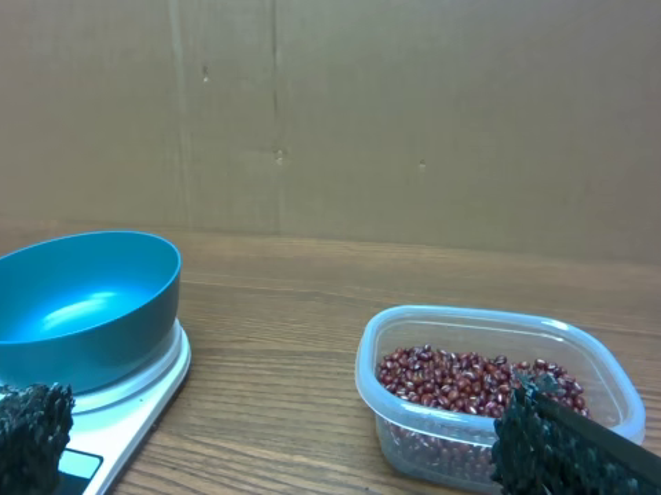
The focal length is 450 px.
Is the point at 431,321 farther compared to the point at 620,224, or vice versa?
the point at 620,224

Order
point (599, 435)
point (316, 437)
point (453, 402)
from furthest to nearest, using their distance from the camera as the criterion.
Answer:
1. point (316, 437)
2. point (453, 402)
3. point (599, 435)

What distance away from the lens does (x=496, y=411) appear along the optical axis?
29.0 centimetres

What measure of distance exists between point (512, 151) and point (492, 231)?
0.106 m

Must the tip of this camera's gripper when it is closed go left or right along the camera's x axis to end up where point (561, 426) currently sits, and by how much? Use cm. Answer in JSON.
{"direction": "right", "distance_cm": 4.9}

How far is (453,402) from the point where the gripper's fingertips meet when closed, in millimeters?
228

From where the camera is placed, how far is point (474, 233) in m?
0.613

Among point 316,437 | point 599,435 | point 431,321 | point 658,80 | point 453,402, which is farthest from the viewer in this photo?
point 658,80

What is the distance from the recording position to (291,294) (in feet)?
1.662

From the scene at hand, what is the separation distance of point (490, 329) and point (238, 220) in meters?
0.421

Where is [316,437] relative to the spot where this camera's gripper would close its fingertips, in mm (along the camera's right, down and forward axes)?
(-2, 104, 229)

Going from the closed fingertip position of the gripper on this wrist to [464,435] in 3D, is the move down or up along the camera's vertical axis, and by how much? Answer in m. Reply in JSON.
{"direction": "down", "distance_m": 0.066}

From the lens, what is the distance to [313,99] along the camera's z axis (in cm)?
57.7

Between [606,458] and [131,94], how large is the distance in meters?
0.676

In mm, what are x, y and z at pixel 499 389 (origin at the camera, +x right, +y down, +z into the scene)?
(112, 96, 311)

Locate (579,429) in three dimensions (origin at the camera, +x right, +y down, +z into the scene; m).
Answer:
(0.041, 0.030, 0.078)

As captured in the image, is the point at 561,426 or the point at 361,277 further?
the point at 361,277

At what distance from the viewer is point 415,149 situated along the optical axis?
1.908ft

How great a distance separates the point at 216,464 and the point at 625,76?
1.848 feet

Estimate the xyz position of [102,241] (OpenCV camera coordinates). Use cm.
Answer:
(-21.1, -0.6, 39.5)

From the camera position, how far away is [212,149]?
24.58 inches

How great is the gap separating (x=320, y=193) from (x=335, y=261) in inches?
4.18

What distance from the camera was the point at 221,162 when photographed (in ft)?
2.069

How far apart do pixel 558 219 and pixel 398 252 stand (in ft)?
0.660

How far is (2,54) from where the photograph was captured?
0.614 metres

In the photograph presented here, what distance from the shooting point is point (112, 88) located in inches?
24.04
